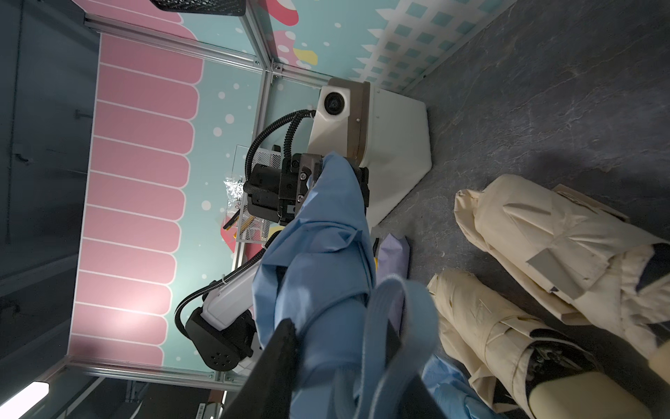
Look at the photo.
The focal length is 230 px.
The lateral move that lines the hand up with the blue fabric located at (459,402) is 13 cm right.
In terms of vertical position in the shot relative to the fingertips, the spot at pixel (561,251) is further up.
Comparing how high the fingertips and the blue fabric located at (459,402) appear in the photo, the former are higher.
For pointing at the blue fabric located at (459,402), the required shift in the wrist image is down.
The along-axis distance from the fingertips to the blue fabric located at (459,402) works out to 6 cm.
